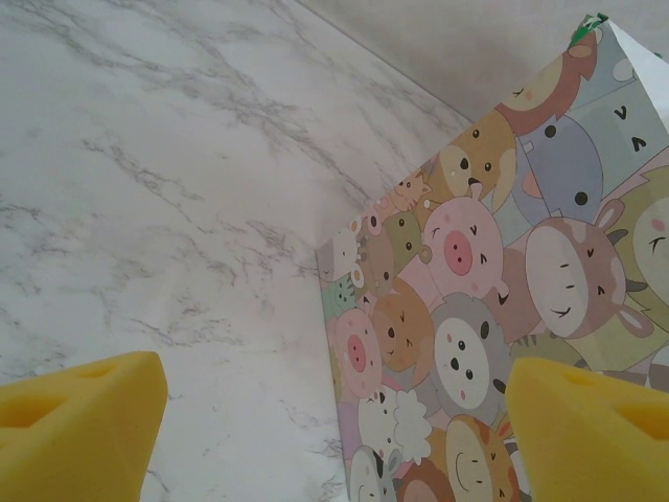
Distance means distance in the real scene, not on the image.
Going straight from the spot at pixel (641, 181) to the spot at pixel (164, 423) covers 29.5 cm.
Looking through the camera, the spot at pixel (164, 423) is about 26.9 cm away.
The 3D distance between the spot at pixel (571, 261) and the spot at pixel (223, 151) comes to 29.9 cm.
From the spot at pixel (64, 276) to the spot at pixel (448, 53) it is 54.0 cm.
